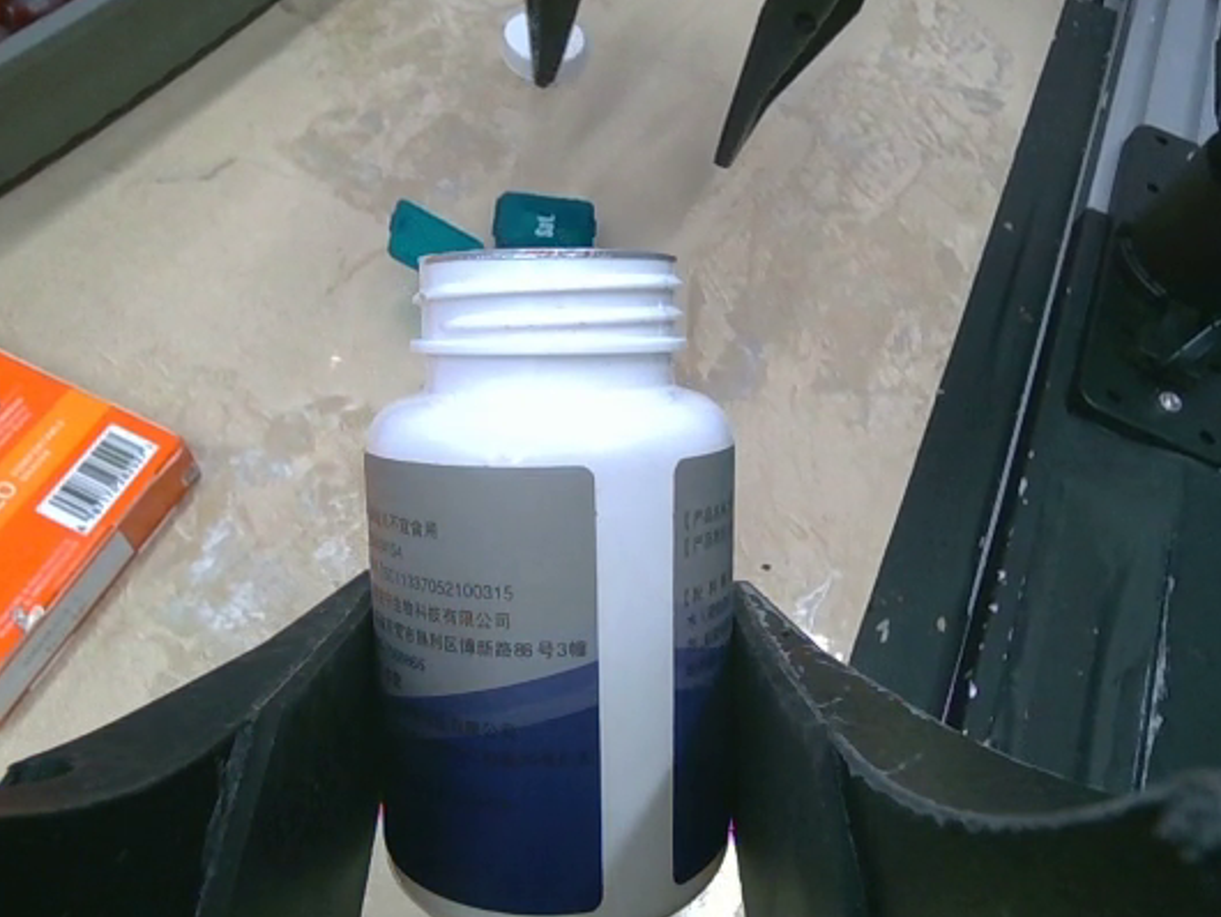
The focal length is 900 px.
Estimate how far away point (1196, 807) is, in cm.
3.5
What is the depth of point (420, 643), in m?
0.108
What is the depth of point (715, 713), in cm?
11.7
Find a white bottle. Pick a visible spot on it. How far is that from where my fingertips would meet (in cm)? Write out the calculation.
Where the fingertips would meet: at (559, 595), depth ~ 14.8 cm
White bottle: at (551, 491), depth ~ 10.1 cm
Forward = object depth - fingertip depth = 10.1 - 14.8 = -4.7 cm
Right of the fingertips ~ 0.2 cm
Down from the fingertips ~ -1.9 cm
Straight-line distance = sqrt(forward**2 + right**2 + down**2) = sqrt((-4.7)**2 + 0.2**2 + (-1.9)**2) = 5.1 cm
